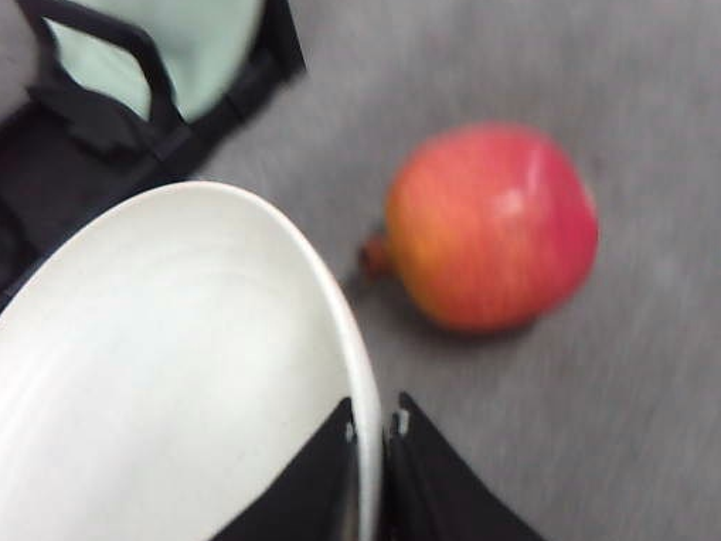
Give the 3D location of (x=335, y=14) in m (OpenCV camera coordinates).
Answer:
(-0.016, -0.160, 0.402)

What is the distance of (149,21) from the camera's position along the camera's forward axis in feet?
1.12

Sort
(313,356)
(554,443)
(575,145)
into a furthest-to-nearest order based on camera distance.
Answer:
(575,145)
(554,443)
(313,356)

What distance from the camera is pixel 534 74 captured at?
0.34 m

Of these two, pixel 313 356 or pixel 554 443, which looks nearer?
pixel 313 356

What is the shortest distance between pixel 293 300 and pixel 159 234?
56 mm

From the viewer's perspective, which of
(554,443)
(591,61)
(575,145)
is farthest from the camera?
(591,61)

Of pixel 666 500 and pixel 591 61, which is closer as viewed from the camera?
pixel 666 500

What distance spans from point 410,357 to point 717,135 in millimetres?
181

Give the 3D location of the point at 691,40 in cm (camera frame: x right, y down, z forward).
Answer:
(17.5, -12.2, 33.6)

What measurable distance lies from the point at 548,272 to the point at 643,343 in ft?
0.20

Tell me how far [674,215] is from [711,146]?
0.150 ft

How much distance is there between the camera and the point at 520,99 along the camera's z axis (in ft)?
1.09

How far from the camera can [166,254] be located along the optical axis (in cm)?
20.6

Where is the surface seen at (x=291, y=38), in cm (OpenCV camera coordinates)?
(-3.8, -12.7, 35.3)

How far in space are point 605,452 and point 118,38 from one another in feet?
0.90

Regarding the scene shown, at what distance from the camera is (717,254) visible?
0.27m

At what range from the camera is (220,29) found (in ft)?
1.02

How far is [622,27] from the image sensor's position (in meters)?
0.35

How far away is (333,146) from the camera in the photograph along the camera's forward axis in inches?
13.35

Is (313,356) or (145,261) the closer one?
(313,356)

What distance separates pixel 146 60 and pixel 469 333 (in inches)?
7.68

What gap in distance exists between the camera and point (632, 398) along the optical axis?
0.24 meters
